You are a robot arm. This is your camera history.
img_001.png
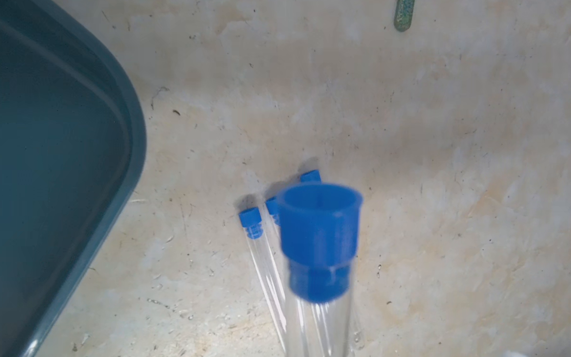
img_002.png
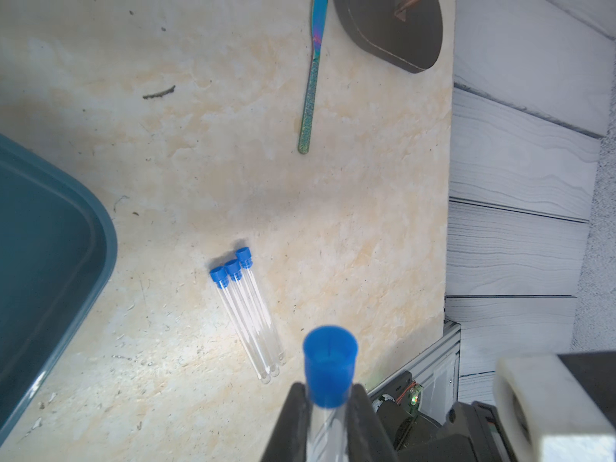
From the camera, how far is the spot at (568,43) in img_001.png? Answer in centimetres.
Its depth is about 34.2 cm.
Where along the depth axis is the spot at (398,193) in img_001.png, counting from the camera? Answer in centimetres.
About 28.7 cm from the camera.
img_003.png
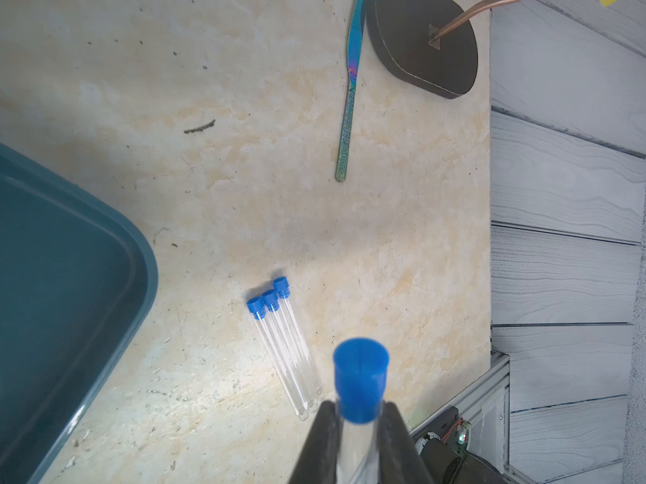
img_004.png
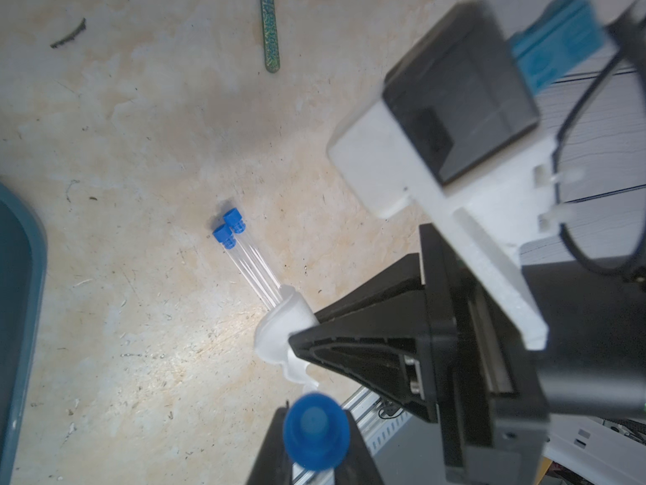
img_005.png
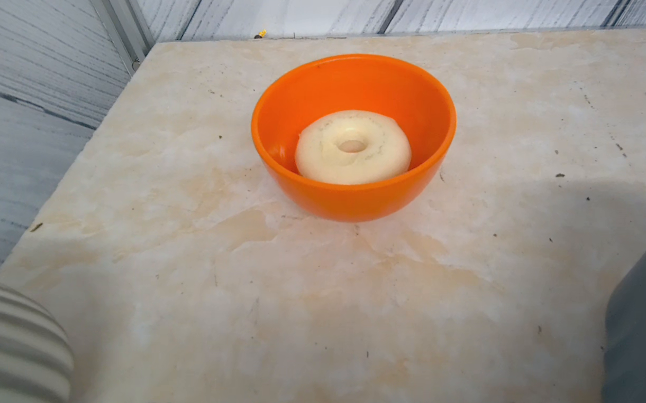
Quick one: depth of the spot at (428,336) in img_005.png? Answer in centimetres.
Around 17.3 cm.
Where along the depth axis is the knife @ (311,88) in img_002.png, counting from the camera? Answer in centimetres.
About 33.0 cm.
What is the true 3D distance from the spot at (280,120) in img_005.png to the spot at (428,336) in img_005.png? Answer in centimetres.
Straight line: 13.9 cm.
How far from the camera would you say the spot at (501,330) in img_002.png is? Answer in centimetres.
Its depth is about 59.7 cm.
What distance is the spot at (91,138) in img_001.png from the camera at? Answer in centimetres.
Around 21.3 cm.
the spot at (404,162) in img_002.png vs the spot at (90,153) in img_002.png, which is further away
The spot at (404,162) in img_002.png is further.
